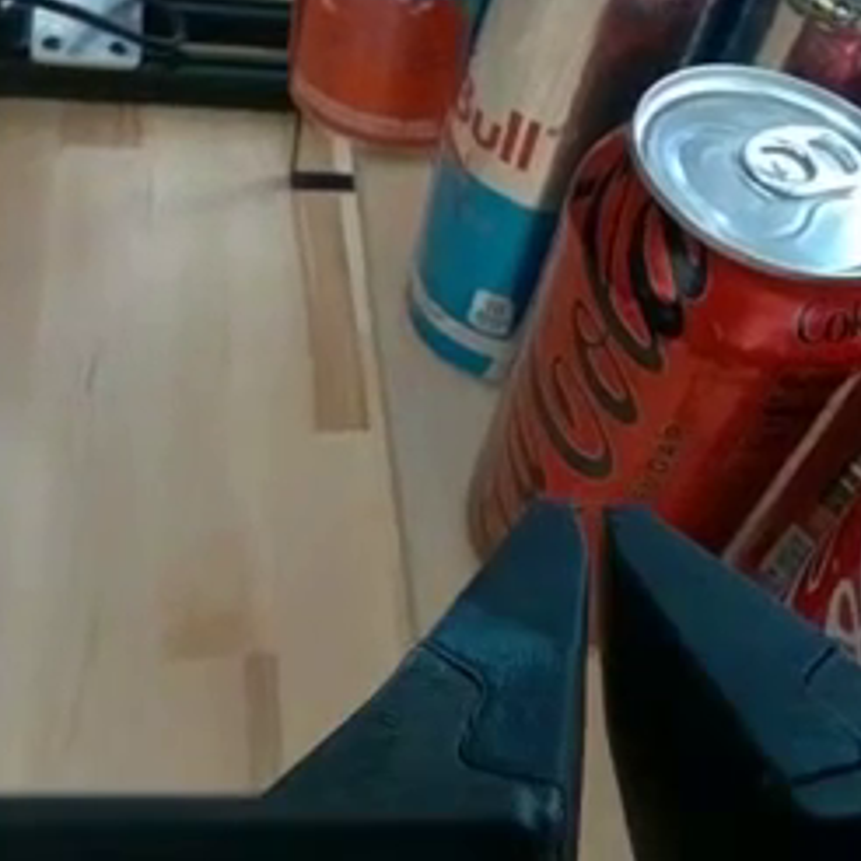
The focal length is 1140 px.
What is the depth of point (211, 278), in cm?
50.4
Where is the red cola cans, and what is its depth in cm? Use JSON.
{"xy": [771, 274], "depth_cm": 17.8}
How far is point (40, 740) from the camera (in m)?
0.364
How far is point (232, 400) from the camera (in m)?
0.465
